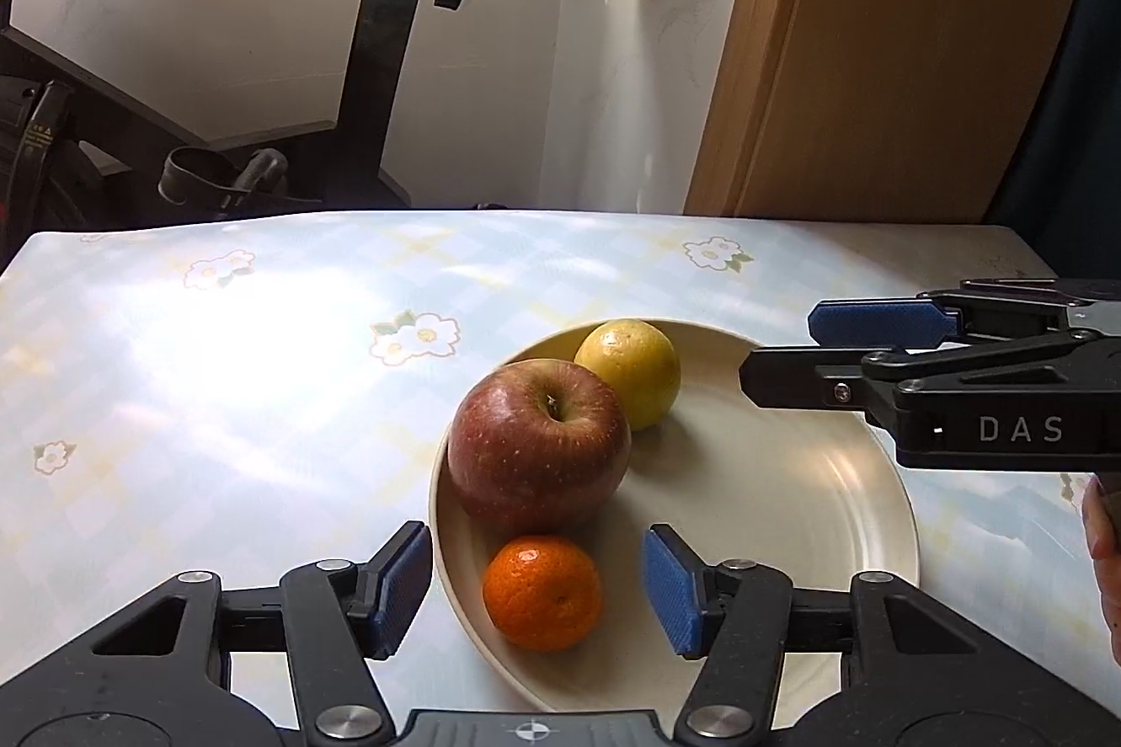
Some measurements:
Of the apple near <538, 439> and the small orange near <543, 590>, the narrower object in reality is the small orange.
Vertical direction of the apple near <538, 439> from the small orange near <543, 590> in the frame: up
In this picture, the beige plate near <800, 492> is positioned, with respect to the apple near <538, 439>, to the right.
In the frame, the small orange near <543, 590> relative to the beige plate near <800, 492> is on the left.
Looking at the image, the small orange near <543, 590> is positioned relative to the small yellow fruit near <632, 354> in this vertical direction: down.
